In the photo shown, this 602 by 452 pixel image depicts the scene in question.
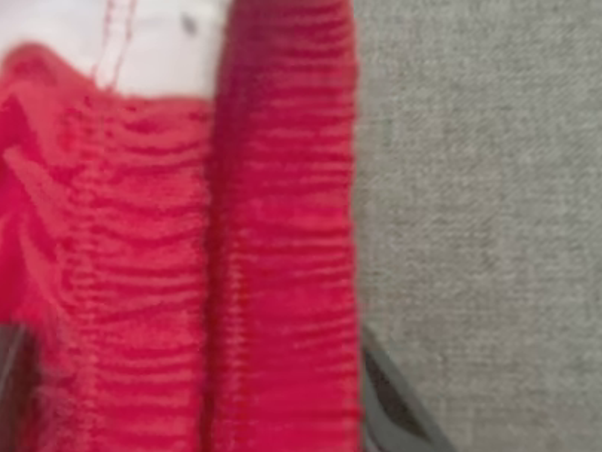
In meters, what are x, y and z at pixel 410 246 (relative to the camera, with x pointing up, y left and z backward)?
(-0.003, -0.017, -0.120)

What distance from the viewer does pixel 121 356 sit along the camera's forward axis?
0.089m

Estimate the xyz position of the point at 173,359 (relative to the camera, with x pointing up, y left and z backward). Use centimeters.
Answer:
(-1.7, 1.6, -9.0)

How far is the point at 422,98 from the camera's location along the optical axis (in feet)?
0.451

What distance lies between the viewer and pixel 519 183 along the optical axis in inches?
4.88

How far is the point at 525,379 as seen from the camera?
10.5cm

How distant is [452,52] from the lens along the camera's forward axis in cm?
14.3

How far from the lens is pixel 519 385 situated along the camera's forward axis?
0.344 feet

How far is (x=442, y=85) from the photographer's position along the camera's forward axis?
139mm

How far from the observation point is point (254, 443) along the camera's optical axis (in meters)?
0.089

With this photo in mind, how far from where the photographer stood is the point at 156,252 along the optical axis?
0.091 m
